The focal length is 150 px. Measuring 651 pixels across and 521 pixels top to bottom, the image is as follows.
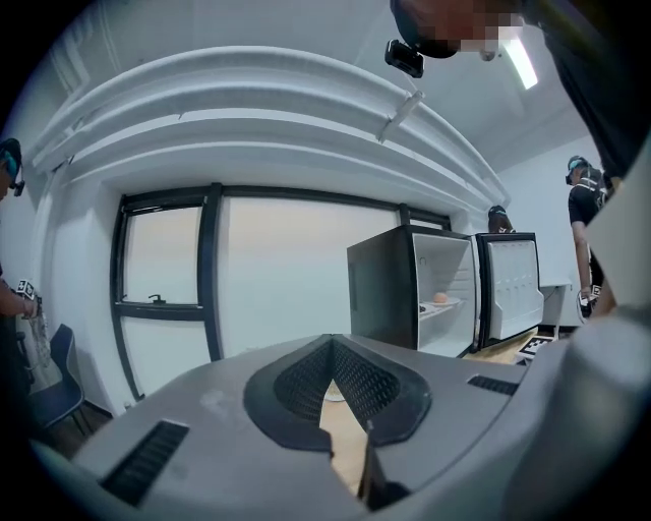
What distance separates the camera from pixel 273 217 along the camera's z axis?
3.500 feet

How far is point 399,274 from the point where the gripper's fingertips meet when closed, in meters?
0.321

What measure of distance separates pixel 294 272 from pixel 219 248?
552mm

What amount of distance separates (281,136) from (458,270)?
1233mm

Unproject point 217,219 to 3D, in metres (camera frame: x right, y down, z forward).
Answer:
(-0.750, -0.277, 0.890)

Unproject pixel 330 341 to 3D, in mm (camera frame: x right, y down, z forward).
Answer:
(1, 57, 100)

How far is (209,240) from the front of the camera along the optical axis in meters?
0.840

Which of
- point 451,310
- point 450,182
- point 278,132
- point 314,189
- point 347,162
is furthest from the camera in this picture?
point 450,182

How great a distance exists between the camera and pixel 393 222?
1.420m

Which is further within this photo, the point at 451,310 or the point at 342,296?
the point at 342,296

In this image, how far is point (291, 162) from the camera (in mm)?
846

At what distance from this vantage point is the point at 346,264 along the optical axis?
1.193m

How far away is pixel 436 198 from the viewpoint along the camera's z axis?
131.8cm

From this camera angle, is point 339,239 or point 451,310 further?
point 339,239

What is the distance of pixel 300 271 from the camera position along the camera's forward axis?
42.26 inches

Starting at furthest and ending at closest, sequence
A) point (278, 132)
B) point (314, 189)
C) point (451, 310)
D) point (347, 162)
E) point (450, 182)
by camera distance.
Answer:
point (450, 182) → point (314, 189) → point (347, 162) → point (278, 132) → point (451, 310)

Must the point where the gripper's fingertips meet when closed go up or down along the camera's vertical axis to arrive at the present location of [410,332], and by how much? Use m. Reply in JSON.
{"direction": "down", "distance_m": 0.125}

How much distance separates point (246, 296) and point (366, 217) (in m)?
1.150

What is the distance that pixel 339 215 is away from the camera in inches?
48.66

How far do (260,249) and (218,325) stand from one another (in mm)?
582

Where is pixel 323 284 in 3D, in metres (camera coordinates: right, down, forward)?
(-0.031, 0.177, 1.111)

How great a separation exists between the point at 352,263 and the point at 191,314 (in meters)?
1.046

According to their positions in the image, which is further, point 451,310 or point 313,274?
point 313,274

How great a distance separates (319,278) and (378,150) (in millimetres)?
1074

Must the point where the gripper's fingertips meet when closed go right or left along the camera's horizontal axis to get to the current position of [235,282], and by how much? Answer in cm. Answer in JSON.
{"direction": "left", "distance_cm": 62.7}

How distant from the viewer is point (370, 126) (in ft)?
2.480

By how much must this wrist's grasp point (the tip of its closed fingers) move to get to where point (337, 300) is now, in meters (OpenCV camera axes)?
(0.059, 0.249, 1.014)
